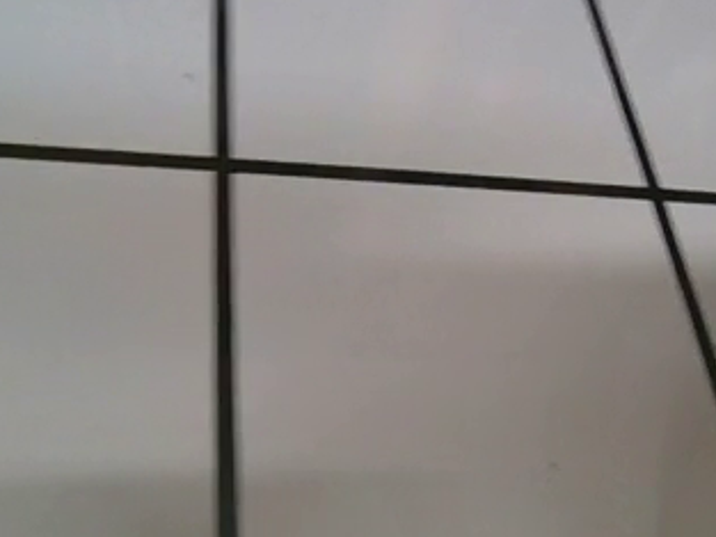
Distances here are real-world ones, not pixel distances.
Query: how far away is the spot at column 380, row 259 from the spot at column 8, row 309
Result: 70 millimetres
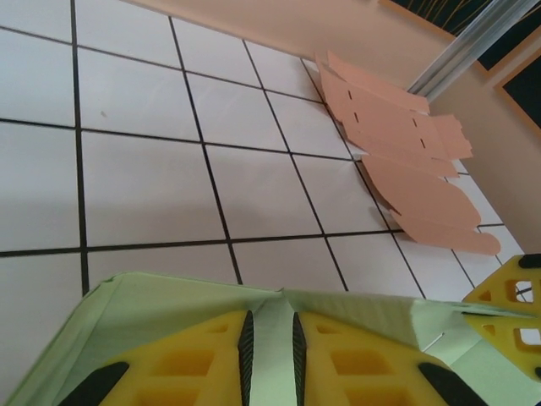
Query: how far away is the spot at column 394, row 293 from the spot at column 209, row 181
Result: 202 millimetres
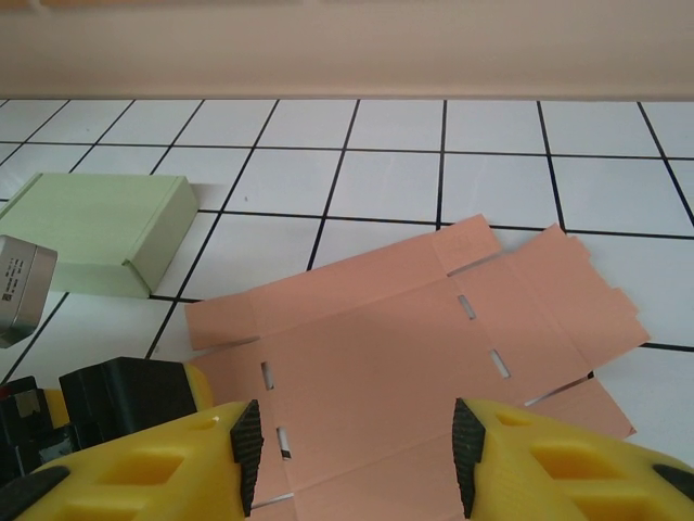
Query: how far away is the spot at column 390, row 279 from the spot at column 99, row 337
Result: 227 millimetres
